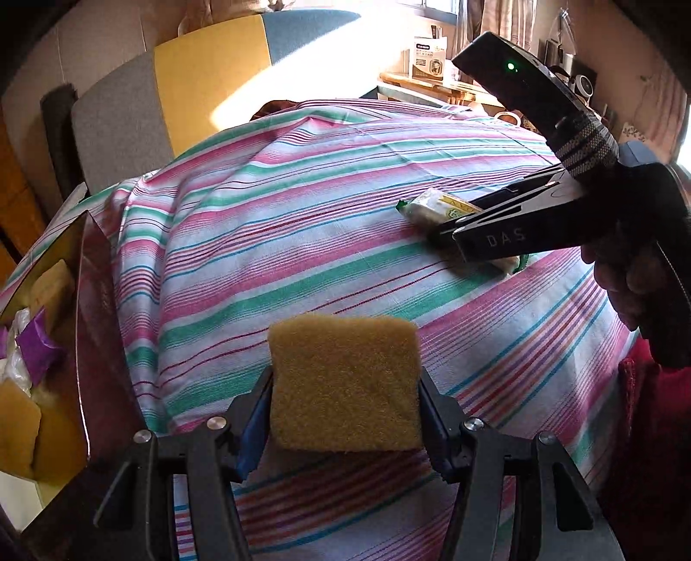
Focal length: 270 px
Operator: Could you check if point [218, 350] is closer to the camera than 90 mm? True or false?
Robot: false
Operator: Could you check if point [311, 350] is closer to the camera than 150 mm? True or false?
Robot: true
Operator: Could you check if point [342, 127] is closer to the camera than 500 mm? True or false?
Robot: true
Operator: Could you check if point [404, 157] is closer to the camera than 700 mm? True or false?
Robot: true
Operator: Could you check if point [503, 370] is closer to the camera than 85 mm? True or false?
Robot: false
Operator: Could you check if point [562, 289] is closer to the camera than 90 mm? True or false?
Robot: false
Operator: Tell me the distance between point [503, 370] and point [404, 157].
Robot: 269 mm
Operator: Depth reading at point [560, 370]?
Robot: 119 mm
